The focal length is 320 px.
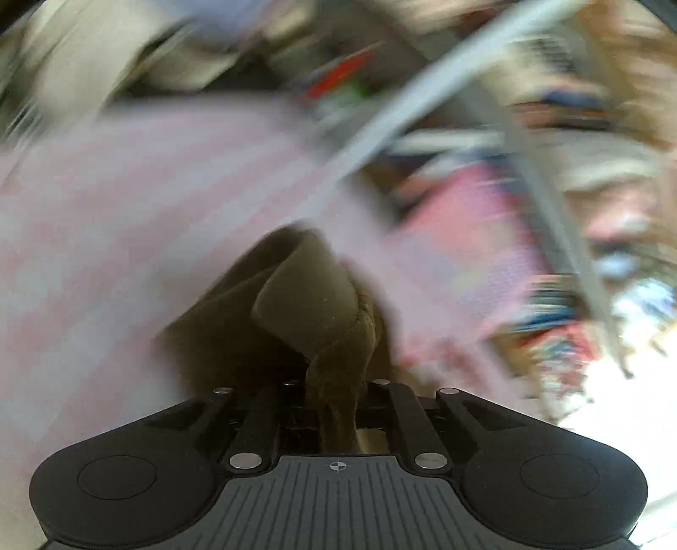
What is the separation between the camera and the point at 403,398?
9.2 cm

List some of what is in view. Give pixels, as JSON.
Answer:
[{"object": "brown corduroy garment", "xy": [321, 305]}]

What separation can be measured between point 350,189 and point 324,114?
174 mm

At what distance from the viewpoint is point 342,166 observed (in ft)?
1.758

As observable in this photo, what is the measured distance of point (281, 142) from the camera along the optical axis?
0.426 m

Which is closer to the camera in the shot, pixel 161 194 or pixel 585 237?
pixel 161 194

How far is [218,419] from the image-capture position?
0.254 ft

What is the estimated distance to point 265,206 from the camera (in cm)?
31.6

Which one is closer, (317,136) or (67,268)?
(67,268)

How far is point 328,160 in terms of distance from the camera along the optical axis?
52.2 centimetres

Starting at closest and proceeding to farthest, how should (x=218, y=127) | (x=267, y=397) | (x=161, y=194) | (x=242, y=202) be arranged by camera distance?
(x=267, y=397) < (x=161, y=194) < (x=242, y=202) < (x=218, y=127)

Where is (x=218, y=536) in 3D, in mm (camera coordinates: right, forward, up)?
(-20, 37, -40)

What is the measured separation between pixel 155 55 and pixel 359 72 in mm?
492

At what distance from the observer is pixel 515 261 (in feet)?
1.905

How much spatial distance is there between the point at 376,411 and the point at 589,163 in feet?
1.909

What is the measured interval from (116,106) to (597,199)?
30.30 inches

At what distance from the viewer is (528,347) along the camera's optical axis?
723 mm

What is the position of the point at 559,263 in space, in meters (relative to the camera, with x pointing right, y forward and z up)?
(0.460, 0.544, 0.060)
